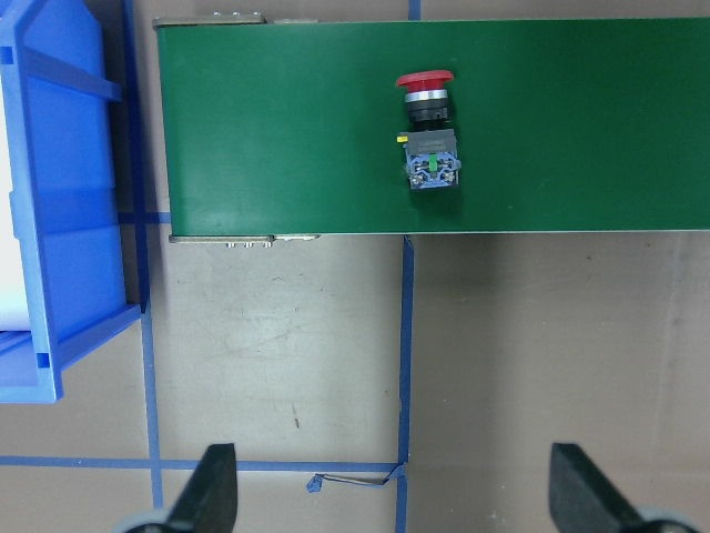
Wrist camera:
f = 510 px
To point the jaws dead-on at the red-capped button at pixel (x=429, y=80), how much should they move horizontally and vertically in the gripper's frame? 0.037 m right, 0.166 m up.
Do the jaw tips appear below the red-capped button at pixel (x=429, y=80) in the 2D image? Yes.
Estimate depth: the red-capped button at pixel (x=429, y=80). Approx. 0.365 m.
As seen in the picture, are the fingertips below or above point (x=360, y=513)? Above.
